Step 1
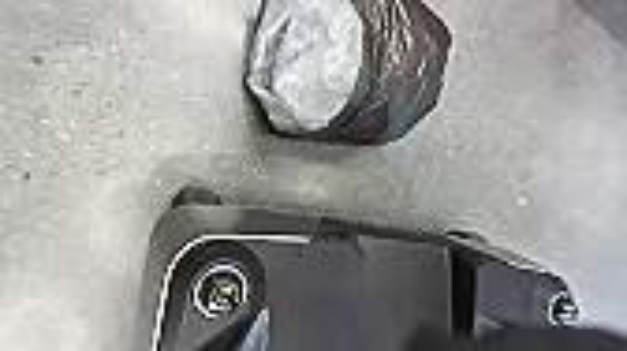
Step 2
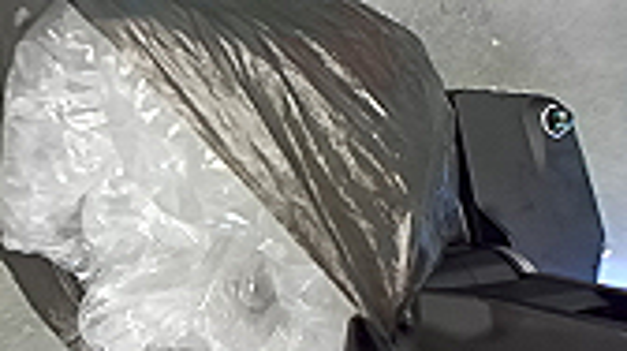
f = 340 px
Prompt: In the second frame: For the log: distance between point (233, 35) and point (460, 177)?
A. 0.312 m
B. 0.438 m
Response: B

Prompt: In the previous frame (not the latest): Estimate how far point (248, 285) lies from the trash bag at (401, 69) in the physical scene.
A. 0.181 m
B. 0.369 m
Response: B

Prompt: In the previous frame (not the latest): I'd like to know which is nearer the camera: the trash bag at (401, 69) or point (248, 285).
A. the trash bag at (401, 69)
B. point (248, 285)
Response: B

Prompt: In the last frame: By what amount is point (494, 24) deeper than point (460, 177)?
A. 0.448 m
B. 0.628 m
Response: A

